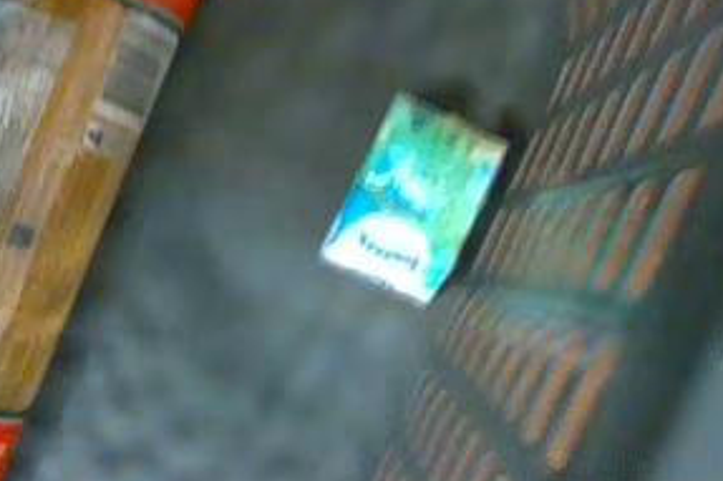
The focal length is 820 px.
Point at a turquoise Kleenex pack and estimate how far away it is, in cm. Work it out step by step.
Location: (426, 175)
Edge pixels: (376, 279), (456, 117)
Size in pixels = √((456 - 376)² + (279 - 117)²) = 181 px
Real size ≈ 7.3 cm
Distance = focal length · real size / size in pixels = 820 · 7.3 / 181 = 33.1 cm
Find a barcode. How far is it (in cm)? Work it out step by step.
Location: (147, 44)
Edge pixels: (120, 110), (156, 21)
Size in pixels = √((156 - 120)² + (110 - 21)²) = 96 px
Real size ≈ 3.8 cm
Distance = focal length · real size / size in pixels = 820 · 3.8 / 96 = 32.5 cm
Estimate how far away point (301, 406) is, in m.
0.367
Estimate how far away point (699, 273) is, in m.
0.132
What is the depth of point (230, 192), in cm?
36.4
